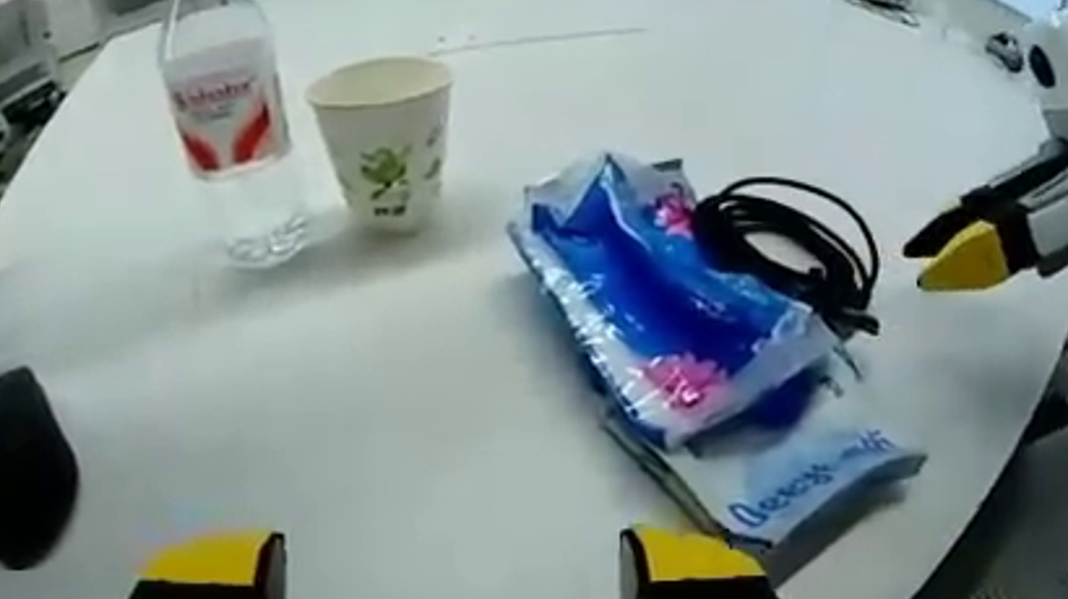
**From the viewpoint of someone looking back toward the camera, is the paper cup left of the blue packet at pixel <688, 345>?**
no

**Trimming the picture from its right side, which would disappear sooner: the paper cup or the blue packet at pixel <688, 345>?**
the blue packet

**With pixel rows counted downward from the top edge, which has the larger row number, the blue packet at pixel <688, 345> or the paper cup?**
the blue packet

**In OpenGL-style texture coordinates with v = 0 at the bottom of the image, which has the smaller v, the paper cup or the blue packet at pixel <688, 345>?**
the blue packet

